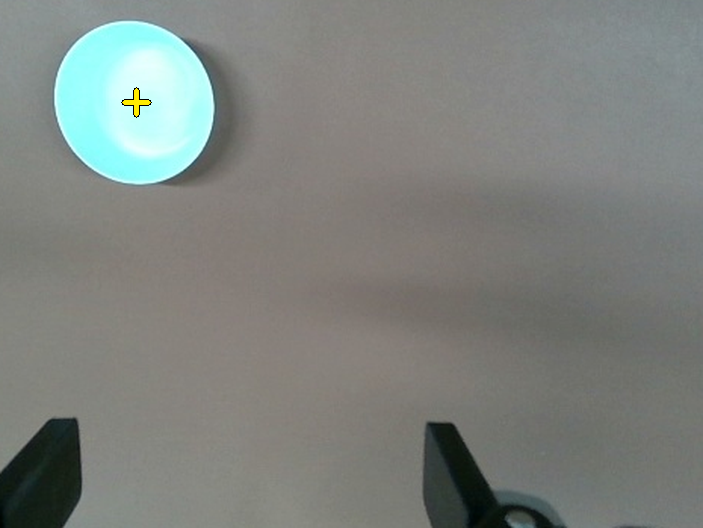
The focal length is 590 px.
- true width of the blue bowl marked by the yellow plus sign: 12.0 cm
